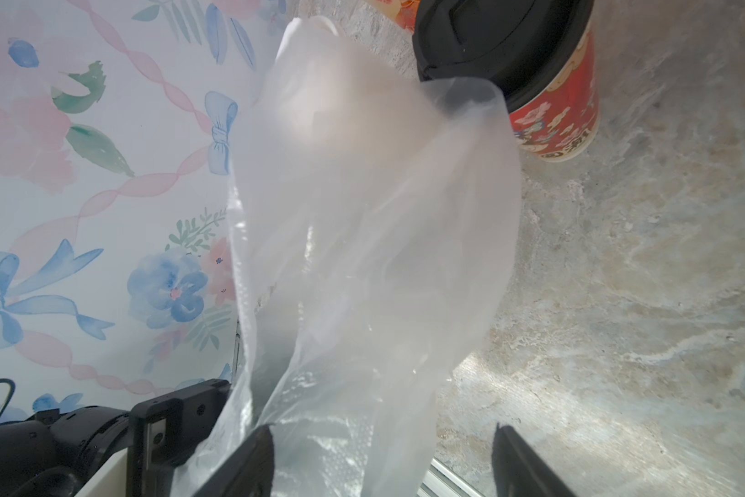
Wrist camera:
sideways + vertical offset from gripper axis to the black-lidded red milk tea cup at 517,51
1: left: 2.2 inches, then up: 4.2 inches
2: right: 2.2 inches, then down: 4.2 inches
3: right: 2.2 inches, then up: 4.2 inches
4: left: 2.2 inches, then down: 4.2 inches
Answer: 3
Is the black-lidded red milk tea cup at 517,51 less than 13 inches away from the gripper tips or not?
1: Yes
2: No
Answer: 1
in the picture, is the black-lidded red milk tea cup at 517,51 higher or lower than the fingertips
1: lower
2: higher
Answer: 2
